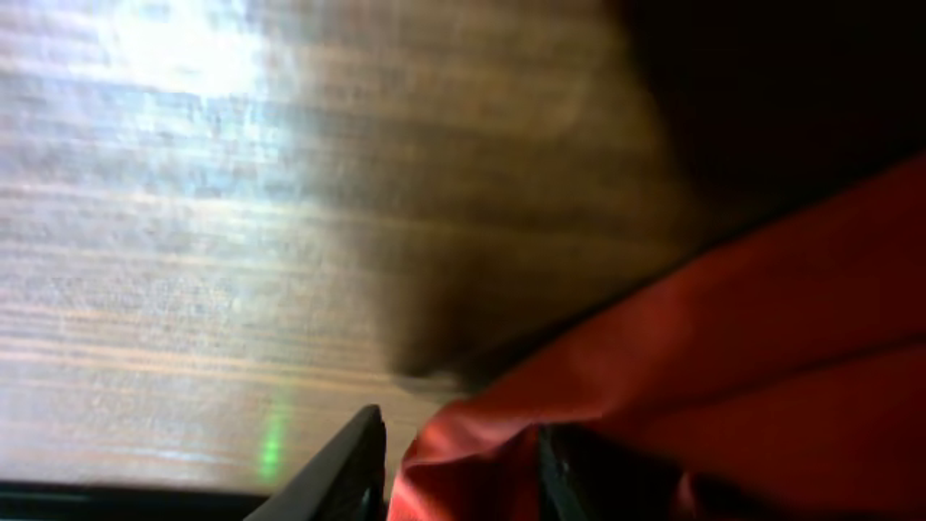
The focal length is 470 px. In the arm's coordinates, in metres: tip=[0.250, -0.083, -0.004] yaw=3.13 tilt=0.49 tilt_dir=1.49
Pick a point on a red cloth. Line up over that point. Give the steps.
Red cloth: pixel (747, 371)
Spot straight below the gripper: (458, 428)
Offset right in the image ≈ 0.041 m
Offset up in the image ≈ 0.034 m
Image right, in the arm's axes = (cos(yaw), sin(yaw)) = (cos(3.13), sin(3.13)) = (-1.000, 0.012)
Image up, in the arm's axes = (-sin(yaw), cos(yaw)) = (-0.012, -1.000)
Move = offset right × image right + offset up × image up = 0.041 × (-1.000, 0.012) + 0.034 × (-0.012, -1.000) = (-0.041, -0.034) m
New position = tip + move = (0.250, -0.083) + (-0.041, -0.034) = (0.209, -0.117) m
Length of the move = √((-0.041)² + (-0.034)²) = 0.053 m
Already lined up (within 0.02 m)? 0.053 ≥ 0.02, so no
